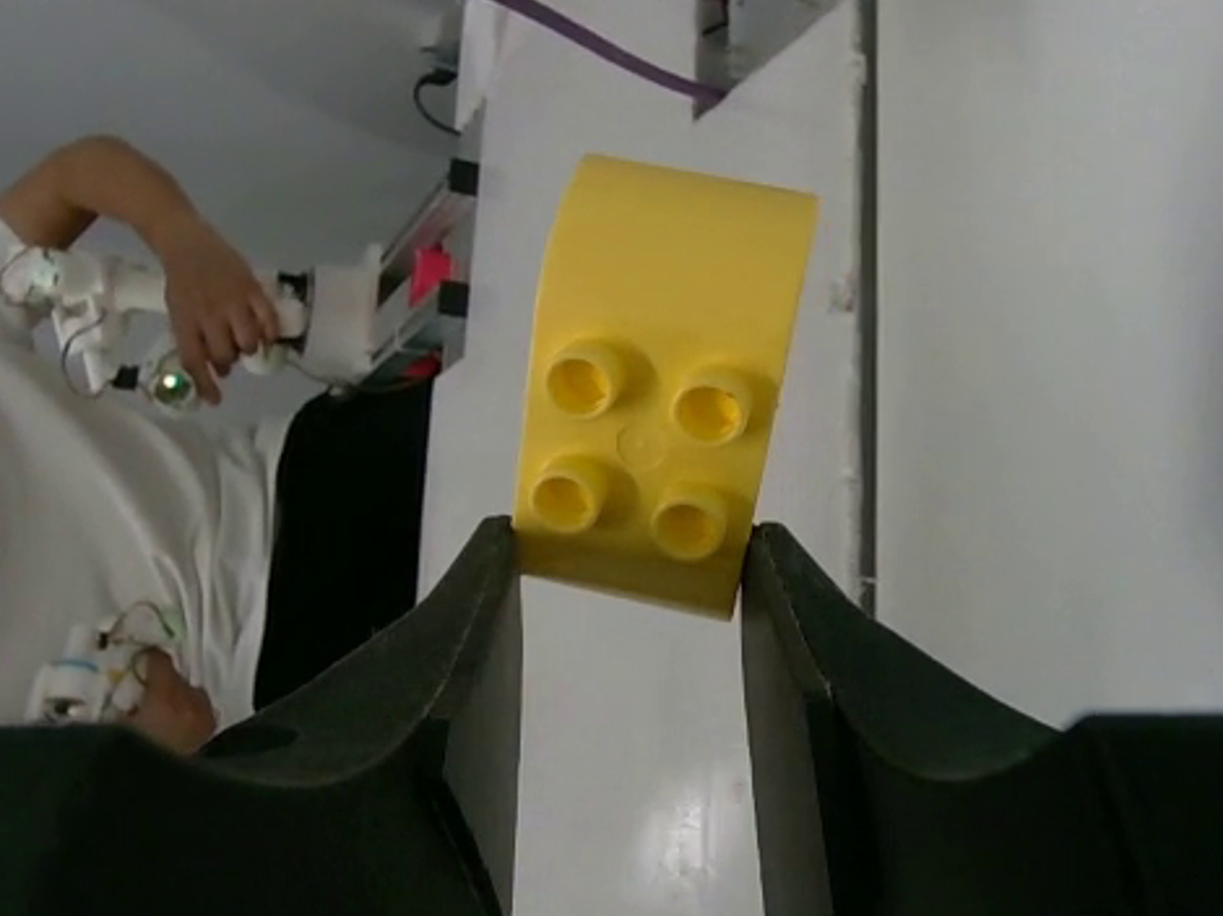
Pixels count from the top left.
What's the distance to the yellow lego from the camera position? Measure in centimetres. Reply in plain English. -> It's 12.4 cm away.
Actual length of the yellow lego, please. Measure in centimetres. Reply in plain English. -> 5.5 cm or so.
need width of the yellow lego
Measure in centimetres. Reply in plain English. -> 3.0 cm wide.
